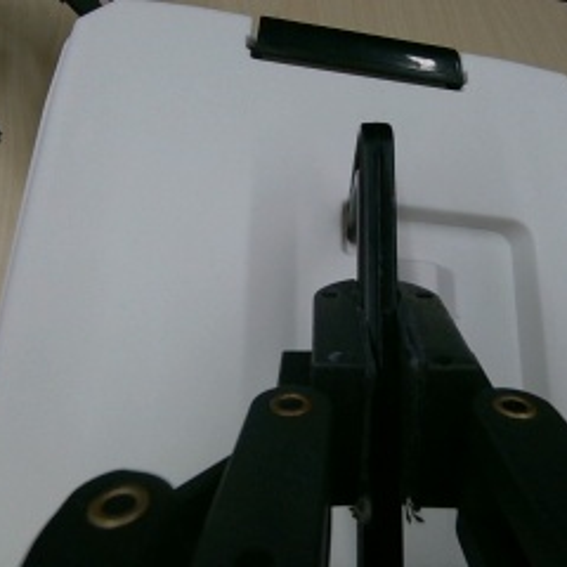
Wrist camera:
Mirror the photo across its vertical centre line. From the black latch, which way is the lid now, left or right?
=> Right
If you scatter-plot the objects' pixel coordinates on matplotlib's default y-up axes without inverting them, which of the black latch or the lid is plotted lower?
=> The black latch
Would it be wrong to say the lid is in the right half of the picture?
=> Yes
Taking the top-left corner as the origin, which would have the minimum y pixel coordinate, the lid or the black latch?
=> The black latch
